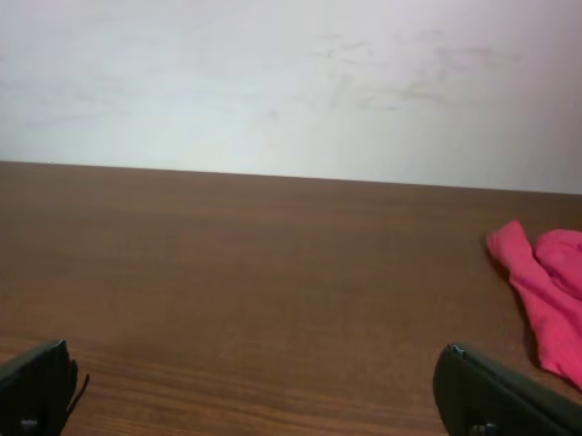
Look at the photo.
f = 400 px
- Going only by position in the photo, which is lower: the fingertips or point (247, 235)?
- the fingertips
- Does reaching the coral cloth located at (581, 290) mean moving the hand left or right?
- right
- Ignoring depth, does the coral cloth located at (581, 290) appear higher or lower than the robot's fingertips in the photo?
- higher
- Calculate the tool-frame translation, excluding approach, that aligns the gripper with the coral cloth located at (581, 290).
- 29.6 centimetres to the right / 13.6 centimetres down
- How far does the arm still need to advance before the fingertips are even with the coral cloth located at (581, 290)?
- 22.5 centimetres
